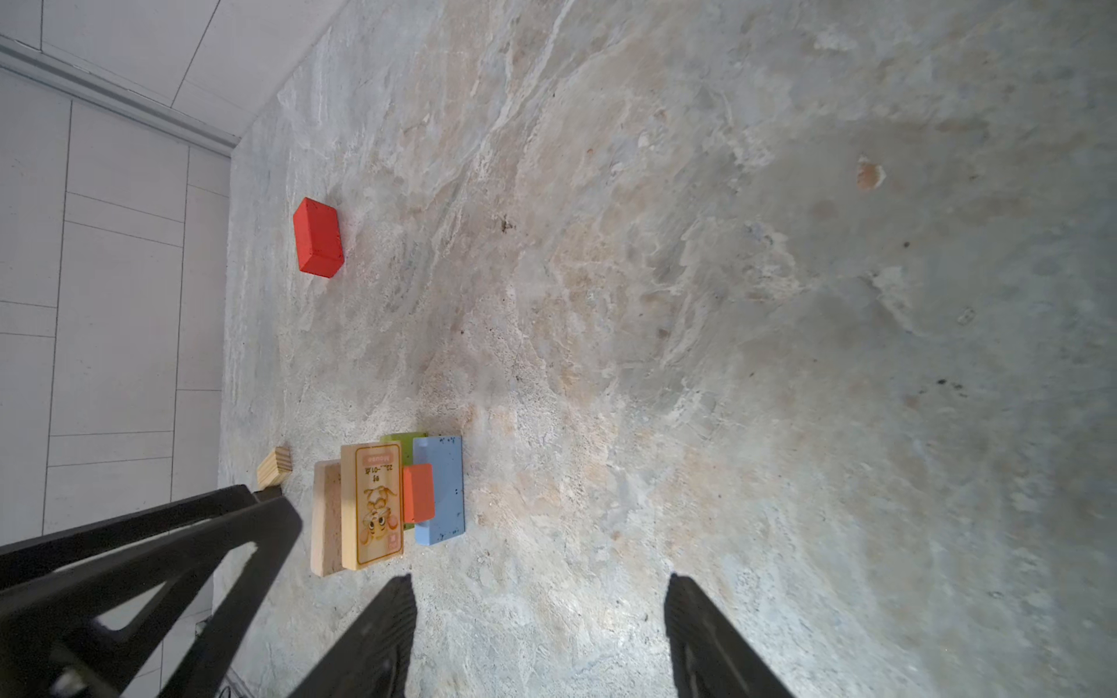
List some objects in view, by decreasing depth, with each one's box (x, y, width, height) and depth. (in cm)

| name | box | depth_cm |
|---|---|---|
| red block | [293, 198, 51, 80] | 35.9 |
| blue block | [413, 436, 52, 110] | 24.8 |
| orange block | [403, 464, 32, 60] | 22.4 |
| plain wooden block | [310, 460, 34, 117] | 21.7 |

